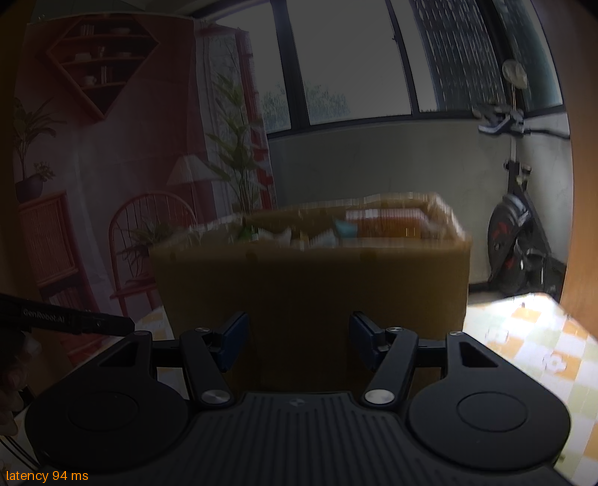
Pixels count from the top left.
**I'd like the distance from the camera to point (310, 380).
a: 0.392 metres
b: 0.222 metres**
b: 0.222 metres

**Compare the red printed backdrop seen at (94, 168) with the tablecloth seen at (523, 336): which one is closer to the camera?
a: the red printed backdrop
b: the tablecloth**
b: the tablecloth

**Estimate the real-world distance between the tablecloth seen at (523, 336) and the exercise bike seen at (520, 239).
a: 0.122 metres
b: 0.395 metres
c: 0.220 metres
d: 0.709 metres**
d: 0.709 metres

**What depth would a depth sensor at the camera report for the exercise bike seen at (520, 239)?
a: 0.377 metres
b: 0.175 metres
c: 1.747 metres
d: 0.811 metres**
d: 0.811 metres

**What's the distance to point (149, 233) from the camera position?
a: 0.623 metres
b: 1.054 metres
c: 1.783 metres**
b: 1.054 metres

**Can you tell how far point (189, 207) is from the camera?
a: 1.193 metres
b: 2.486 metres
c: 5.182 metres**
a: 1.193 metres

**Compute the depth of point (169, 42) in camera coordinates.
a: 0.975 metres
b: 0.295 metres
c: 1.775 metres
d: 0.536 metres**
a: 0.975 metres

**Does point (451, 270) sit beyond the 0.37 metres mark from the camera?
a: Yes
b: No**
b: No

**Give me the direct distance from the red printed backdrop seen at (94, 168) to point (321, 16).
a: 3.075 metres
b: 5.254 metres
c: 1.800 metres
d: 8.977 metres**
c: 1.800 metres

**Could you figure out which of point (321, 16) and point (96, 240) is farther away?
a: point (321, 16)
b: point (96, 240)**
a: point (321, 16)

